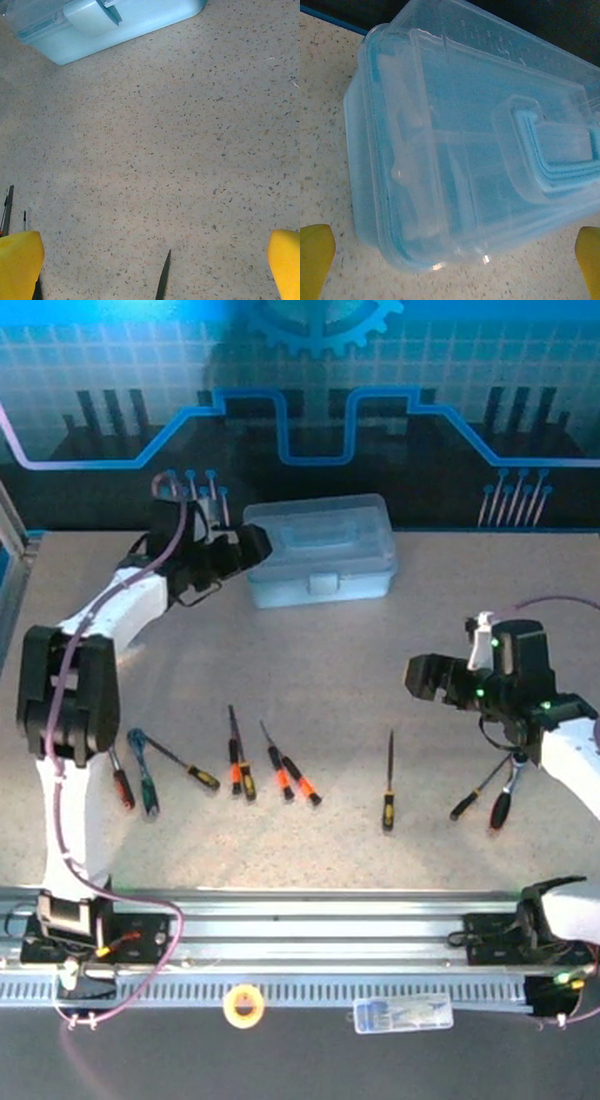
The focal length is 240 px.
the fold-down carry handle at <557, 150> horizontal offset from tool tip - right: 6.8cm
